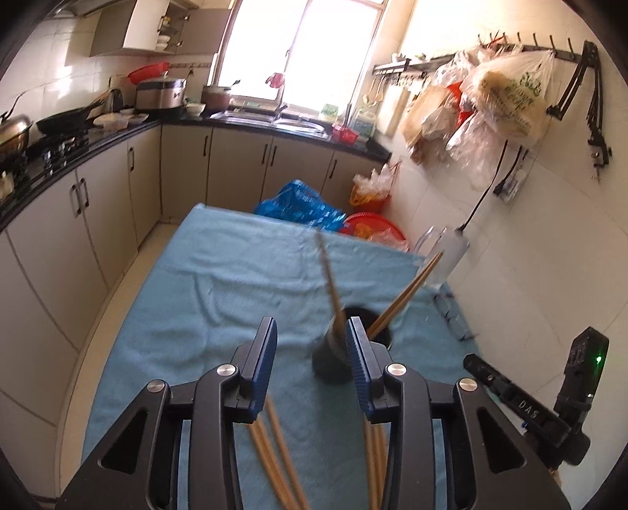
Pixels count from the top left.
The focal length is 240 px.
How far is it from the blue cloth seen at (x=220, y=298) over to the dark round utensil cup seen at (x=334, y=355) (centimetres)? 21.0
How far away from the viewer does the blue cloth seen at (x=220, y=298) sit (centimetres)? 37.6
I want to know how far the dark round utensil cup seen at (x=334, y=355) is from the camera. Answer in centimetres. 28.1
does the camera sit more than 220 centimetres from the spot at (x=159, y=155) No
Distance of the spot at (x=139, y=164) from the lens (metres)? 1.001
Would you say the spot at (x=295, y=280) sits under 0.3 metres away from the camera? No
